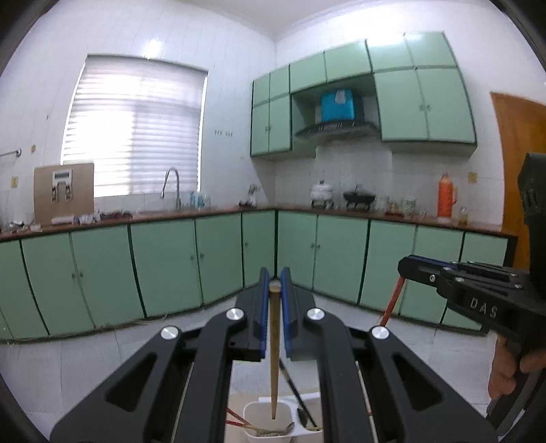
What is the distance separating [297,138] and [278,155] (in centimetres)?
38.7

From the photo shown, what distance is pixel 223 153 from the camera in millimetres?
2201

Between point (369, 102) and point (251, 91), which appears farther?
point (251, 91)

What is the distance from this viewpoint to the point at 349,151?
6.678 ft

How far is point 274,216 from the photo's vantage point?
2099 mm

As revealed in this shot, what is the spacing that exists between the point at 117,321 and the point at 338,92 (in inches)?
106.80

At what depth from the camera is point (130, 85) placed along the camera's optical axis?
1313 mm

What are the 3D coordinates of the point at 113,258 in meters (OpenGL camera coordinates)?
(-1.051, -0.228, -1.056)

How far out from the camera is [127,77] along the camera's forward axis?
4.127 feet

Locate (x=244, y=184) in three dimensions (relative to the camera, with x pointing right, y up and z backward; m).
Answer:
(-0.364, 0.477, -2.462)

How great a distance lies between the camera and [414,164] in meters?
1.566

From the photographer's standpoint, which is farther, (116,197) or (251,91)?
(251,91)

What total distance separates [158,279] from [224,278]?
58.1 centimetres

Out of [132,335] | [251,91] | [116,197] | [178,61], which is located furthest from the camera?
[251,91]

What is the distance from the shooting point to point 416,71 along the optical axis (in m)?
1.004

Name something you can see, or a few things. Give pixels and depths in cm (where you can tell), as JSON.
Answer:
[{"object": "metal spoon", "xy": [275, 432]}, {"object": "orange flask", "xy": [445, 196], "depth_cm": 110.2}, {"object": "tap", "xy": [177, 190], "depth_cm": 176.5}, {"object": "cardboard box", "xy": [63, 193]}, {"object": "brown wooden chopstick", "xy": [274, 341]}, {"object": "white utensil holder", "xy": [251, 409]}]

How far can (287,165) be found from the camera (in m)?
2.669

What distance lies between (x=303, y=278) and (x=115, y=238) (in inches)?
64.32
